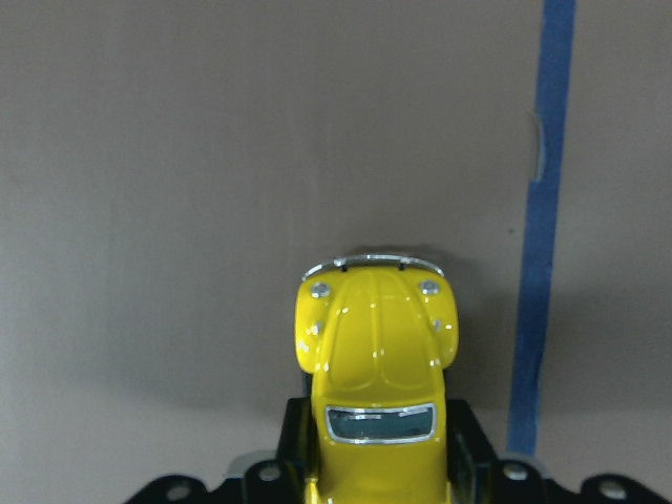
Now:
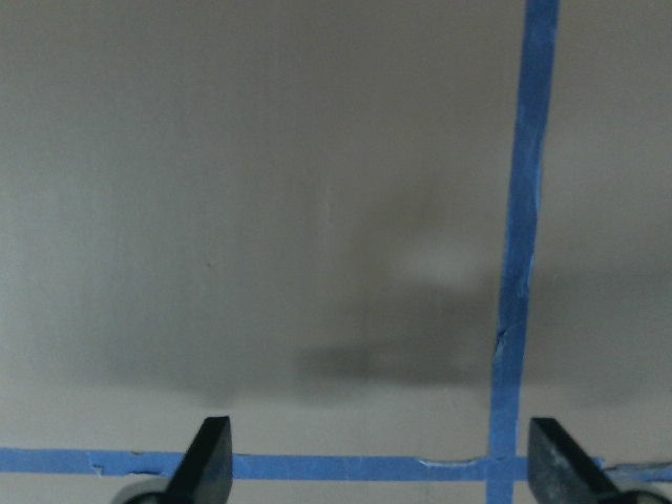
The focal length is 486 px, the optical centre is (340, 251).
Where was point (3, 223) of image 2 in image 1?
[27, 431]
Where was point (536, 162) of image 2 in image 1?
[533, 373]
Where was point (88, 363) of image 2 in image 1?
out of view
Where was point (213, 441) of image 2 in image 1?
on the gripper
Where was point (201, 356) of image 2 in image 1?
out of view
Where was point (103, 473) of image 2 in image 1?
out of view
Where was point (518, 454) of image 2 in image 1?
out of view
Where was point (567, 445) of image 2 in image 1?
on the gripper
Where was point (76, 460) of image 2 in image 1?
out of view
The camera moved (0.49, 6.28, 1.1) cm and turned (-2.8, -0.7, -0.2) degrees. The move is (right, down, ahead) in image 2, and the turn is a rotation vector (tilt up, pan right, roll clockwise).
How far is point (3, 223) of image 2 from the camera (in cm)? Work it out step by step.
In image 1: (27, 431)
Lens distortion: small
Without the rotation = (27, 431) rotated by (2.8, 0.7, 0.2) degrees = (40, 402)
Disparity in y = 402 − 223 = 179 px
Pixels from centre = 402 − 251 = 151 px
Depth = (focal length × move down − pixels from centre × move ahead) / disparity = (486 × 6.28 − 151 × 1.1) / 179 = (3052.08 − 166.1) / 179 = 2885.98 / 179 = 16.1 cm
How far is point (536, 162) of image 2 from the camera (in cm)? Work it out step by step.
In image 1: (533, 373)
Lens distortion: small
Without the rotation = (533, 373) rotated by (2.8, 0.7, 0.2) degrees = (537, 349)
Disparity in y = 349 − 162 = 187 px
Pixels from centre = 349 − 251 = 98 px
Depth = (focal length × move down − pixels from centre × move ahead) / disparity = (486 × 6.28 − 98 × 1.1) / 187 = (3052.08 − 107.8) / 187 = 2944.28 / 187 = 15.7 cm
